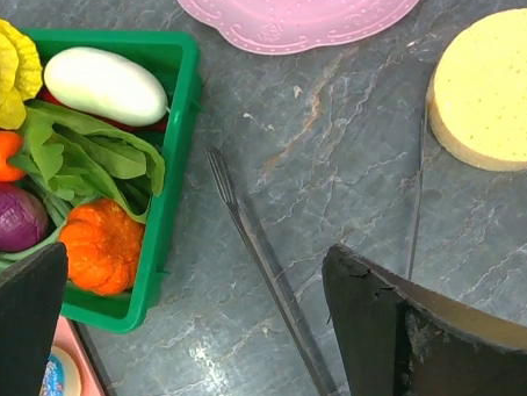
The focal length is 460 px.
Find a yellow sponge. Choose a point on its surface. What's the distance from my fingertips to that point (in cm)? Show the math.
Where the fingertips would meet: pixel (192, 254), depth: about 14.9 cm
Yellow sponge: pixel (509, 88), depth: about 30.6 cm
Forward = object depth - fingertip depth = 30.6 - 14.9 = 15.7 cm
Right of the fingertips: about 21.3 cm
Down from the fingertips: about -9.3 cm
Straight-line distance = sqrt(forward^2 + right^2 + down^2) = sqrt(15.7^2 + 21.3^2 + (-9.3)^2) = 28.0 cm
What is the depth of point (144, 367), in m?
0.406
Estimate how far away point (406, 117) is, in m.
0.363
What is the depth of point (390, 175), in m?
0.361
